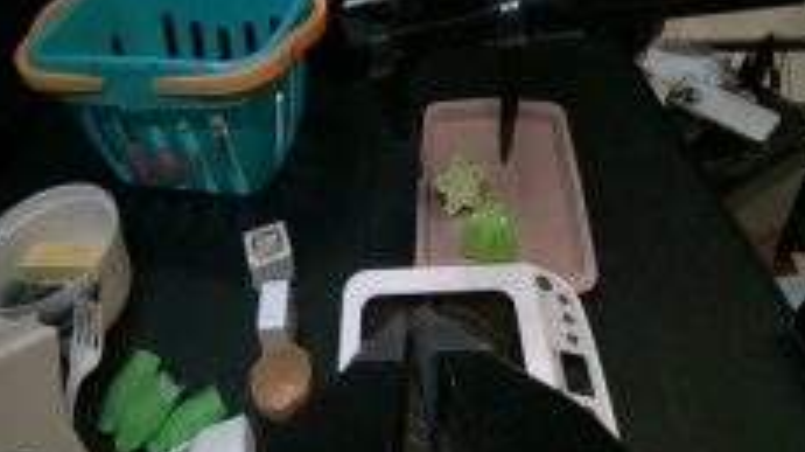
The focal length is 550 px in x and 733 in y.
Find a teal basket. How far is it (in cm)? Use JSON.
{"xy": [180, 43], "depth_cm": 57.4}
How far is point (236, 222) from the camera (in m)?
0.489
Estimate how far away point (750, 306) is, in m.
0.403
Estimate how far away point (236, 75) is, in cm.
41.3
